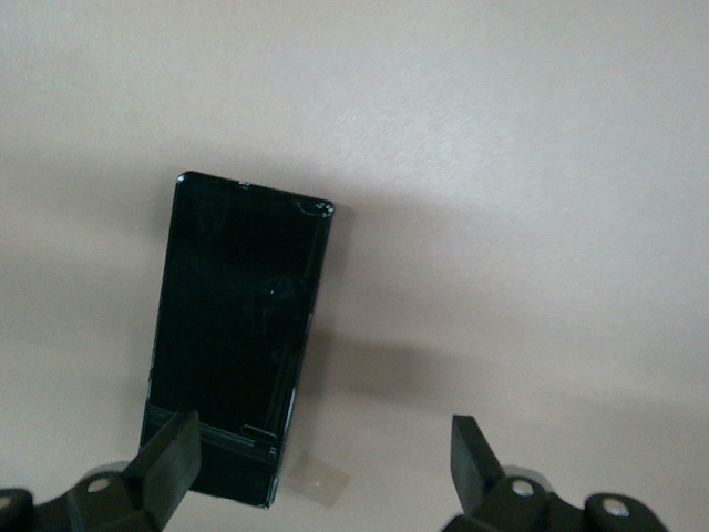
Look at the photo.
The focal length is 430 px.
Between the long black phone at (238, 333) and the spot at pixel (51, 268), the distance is 4.1 inches.
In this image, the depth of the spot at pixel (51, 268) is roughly 8.3 inches.
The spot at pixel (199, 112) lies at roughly 7.6 inches from the camera.
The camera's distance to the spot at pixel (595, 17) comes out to 7.1 inches.
